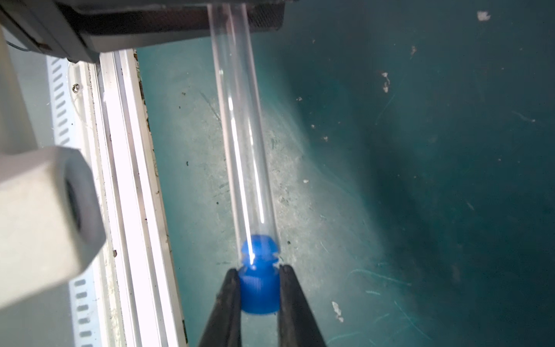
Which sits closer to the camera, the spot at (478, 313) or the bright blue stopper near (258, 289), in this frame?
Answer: the bright blue stopper near (258, 289)
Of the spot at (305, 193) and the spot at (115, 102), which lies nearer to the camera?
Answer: the spot at (305, 193)
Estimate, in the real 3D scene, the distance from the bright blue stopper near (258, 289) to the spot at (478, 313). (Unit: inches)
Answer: roughly 5.4 in
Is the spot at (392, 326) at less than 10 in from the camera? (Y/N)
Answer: Y
